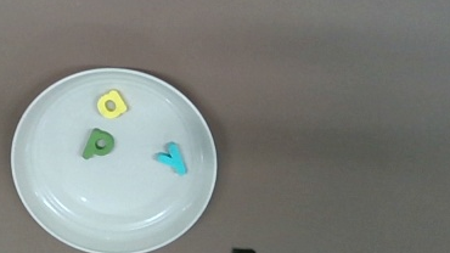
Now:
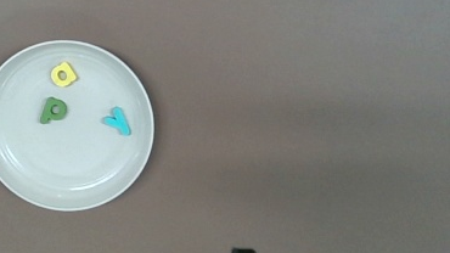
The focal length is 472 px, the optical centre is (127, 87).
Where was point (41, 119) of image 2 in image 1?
[84, 153]
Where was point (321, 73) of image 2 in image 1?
[421, 113]
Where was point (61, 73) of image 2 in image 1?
[109, 103]
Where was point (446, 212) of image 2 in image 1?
out of view
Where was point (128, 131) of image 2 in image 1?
[184, 170]
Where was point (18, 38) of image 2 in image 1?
[59, 59]
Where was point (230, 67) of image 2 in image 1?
[311, 102]
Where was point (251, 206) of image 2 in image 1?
out of view
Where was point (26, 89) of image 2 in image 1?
[67, 119]
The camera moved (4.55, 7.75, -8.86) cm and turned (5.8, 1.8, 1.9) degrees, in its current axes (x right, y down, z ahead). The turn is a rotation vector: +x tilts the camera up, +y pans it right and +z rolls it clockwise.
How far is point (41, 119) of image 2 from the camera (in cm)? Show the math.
Match in image 1: (84, 153)
Lens distortion: small
With the camera's turn undone = (84, 153) rotated by (-5.8, -1.8, -1.9) degrees = (71, 205)
Disparity in y = 205 - 119 = 86 px
Pixels from centre = 205 - 87 = 118 px
Depth = (focal length * move down - pixels from centre * move ahead) / disparity = (472 * 7.75 - 118 * (-8.86)) / 86 = (3658 - (-1045.48)) / 86 = 4703.48 / 86 = 54.7 cm
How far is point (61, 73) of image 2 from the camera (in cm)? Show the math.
Match in image 1: (109, 103)
Lens distortion: small
With the camera's turn undone = (109, 103) rotated by (-5.8, -1.8, -1.9) degrees = (95, 152)
Disparity in y = 152 - 73 = 79 px
Pixels from centre = 152 - 87 = 65 px
Depth = (focal length * move down - pixels from centre * move ahead) / disparity = (472 * 7.75 - 65 * (-8.86)) / 79 = (3658 - (-575.9)) / 79 = 4233.9 / 79 = 53.6 cm
